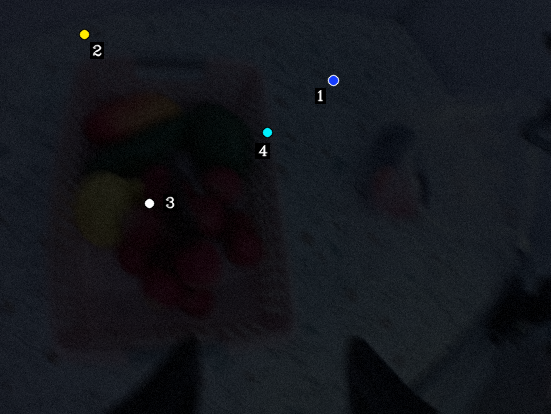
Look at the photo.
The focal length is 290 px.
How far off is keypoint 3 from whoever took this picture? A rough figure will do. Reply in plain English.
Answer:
Keypoint 3 has a depth from the camera of 248 mm.
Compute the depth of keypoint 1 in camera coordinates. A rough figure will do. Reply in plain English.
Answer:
The range from the camera to keypoint 1 is 467 mm.
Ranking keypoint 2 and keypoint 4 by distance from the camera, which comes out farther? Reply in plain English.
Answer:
Measured from the camera, the farther of keypoint 2 and keypoint 4 is keypoint 2.
